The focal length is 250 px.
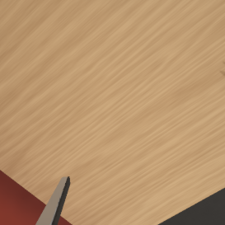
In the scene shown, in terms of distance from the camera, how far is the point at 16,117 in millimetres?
395

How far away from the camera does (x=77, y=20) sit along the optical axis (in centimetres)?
31.6

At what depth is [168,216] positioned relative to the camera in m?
0.463

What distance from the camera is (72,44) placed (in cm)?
33.2

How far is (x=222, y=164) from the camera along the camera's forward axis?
1.303 ft

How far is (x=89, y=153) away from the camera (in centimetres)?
41.3

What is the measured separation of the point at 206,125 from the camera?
0.367 m

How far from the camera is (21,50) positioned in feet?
1.128

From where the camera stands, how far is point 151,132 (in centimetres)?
38.2
